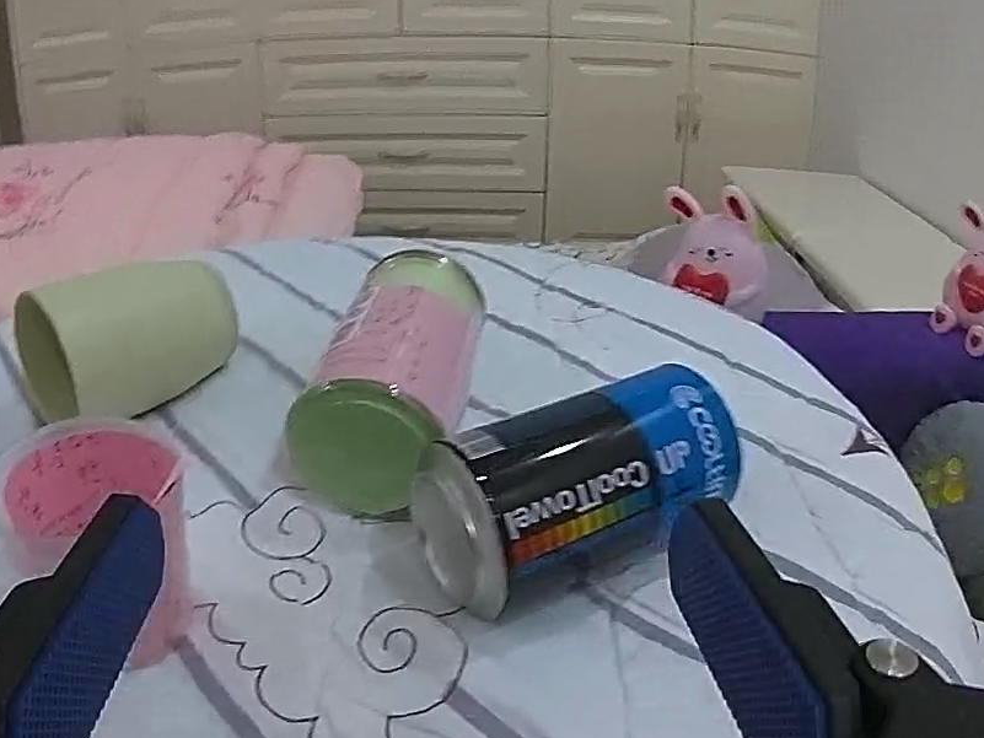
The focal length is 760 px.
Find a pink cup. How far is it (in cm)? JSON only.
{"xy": [47, 489], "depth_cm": 22.8}
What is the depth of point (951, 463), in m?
0.597
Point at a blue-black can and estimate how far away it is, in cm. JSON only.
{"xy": [525, 495], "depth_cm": 22.9}
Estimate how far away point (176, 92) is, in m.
2.030
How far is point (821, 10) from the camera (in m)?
1.789
